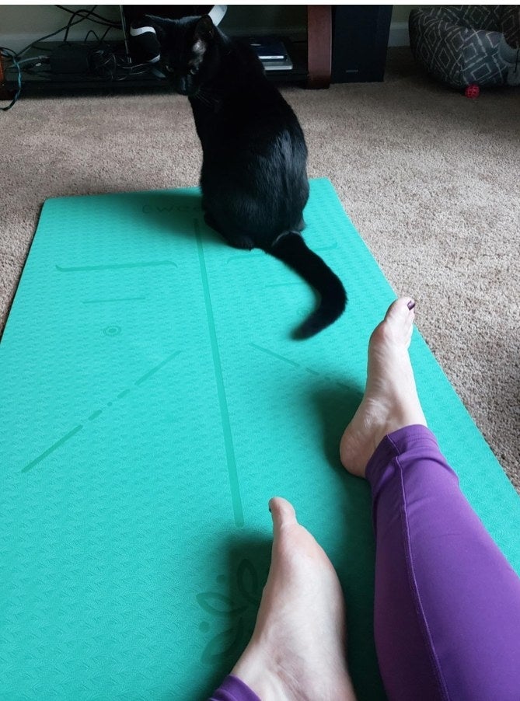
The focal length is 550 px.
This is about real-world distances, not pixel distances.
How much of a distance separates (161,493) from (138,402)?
20cm

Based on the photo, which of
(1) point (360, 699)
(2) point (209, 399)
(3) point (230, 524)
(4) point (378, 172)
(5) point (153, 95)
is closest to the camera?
(1) point (360, 699)

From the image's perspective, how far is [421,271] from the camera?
1.30 m

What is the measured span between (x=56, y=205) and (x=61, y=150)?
378mm

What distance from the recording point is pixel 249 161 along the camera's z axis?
4.05 ft

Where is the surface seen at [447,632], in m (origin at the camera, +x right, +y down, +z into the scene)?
(0.18, 0.27, 0.53)

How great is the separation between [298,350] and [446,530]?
0.53 metres

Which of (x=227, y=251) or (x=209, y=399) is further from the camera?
(x=227, y=251)

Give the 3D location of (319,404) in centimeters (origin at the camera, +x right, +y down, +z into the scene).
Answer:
(11, 10, 100)

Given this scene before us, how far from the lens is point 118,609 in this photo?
2.43 feet

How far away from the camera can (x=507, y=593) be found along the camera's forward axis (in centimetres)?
56

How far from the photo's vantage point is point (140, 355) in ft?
3.58

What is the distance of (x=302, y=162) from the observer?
1.29 metres

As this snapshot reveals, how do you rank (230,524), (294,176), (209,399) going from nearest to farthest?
(230,524), (209,399), (294,176)

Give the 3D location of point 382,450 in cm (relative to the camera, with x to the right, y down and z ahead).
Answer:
(18, 14, 80)

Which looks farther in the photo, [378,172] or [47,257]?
[378,172]

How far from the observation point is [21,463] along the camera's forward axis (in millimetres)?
903

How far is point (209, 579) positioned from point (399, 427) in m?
0.35

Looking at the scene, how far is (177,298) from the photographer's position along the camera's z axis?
123cm

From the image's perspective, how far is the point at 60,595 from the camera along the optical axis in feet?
2.47

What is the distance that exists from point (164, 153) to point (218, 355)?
970 mm

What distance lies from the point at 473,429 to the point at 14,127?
71.0 inches
